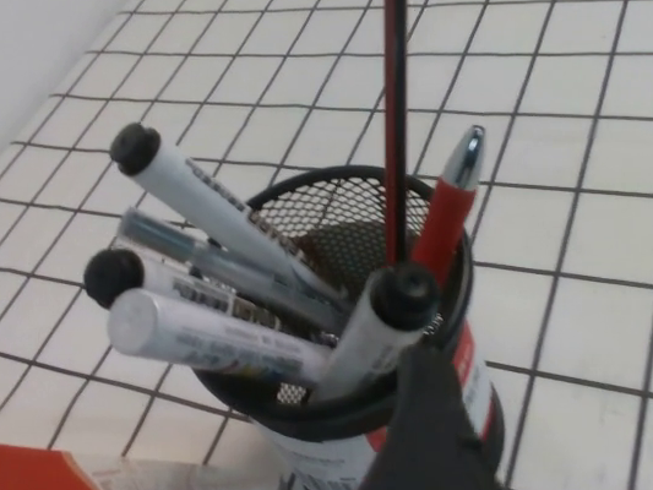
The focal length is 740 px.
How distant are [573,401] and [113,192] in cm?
33.3

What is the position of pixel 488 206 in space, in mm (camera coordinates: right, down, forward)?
(81, -19, 375)

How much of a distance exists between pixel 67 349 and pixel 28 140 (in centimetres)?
23.3

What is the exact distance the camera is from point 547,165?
380 mm

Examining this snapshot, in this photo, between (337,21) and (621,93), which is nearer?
(621,93)

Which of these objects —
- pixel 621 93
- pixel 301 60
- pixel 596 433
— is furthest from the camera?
pixel 301 60

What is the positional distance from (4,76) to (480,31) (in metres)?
0.365

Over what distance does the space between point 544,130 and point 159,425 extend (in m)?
0.247

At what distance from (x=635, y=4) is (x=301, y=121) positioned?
0.688ft

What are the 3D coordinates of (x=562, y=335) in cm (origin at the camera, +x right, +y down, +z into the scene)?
(9.8, 3.8, 31.1)

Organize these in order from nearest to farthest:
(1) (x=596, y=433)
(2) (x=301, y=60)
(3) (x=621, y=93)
1. (1) (x=596, y=433)
2. (3) (x=621, y=93)
3. (2) (x=301, y=60)

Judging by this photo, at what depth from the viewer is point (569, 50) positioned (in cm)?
43.2

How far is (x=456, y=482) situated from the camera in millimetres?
70

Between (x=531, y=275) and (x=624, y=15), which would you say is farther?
(x=624, y=15)

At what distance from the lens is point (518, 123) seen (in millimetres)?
408

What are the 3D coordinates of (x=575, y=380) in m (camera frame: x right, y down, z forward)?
(0.098, 0.054, 0.297)

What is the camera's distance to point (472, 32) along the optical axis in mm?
475

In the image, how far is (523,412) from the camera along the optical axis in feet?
0.970

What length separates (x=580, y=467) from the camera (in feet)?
0.899

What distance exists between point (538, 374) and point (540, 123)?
0.512 feet

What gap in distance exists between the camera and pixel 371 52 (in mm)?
503

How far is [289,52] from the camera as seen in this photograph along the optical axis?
0.535 m

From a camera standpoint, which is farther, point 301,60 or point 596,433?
point 301,60
